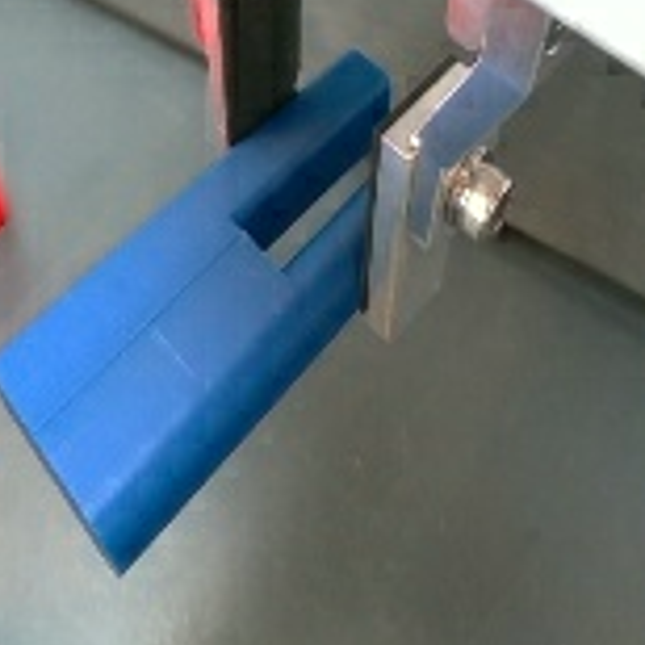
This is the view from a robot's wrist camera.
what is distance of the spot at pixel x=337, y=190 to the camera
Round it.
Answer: The depth is 11 inches.
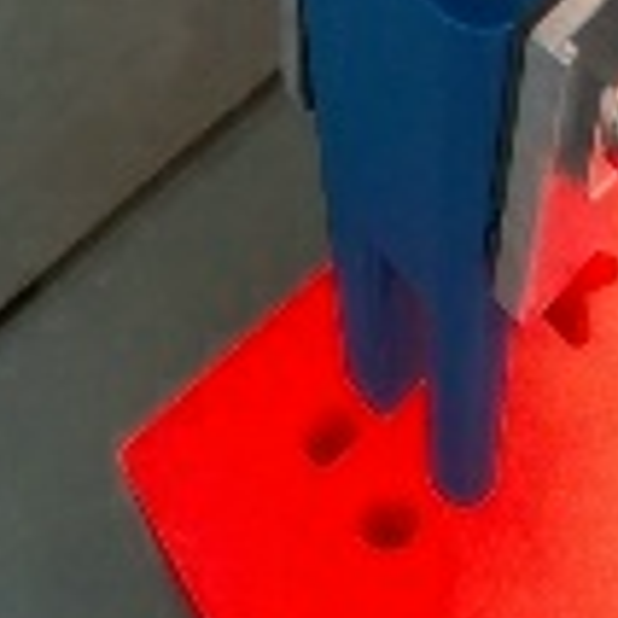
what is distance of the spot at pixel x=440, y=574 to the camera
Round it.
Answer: The depth is 9 inches.
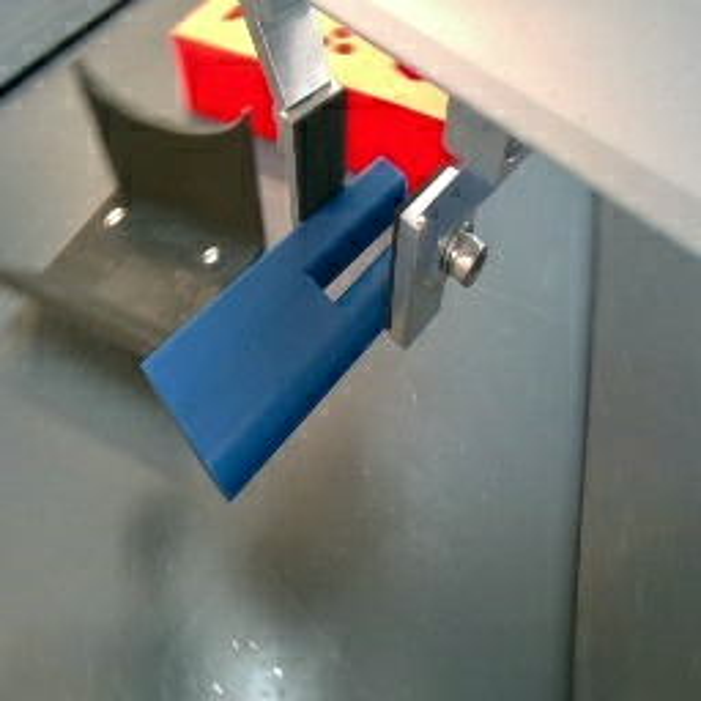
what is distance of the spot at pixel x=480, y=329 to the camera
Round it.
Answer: The depth is 10 inches.
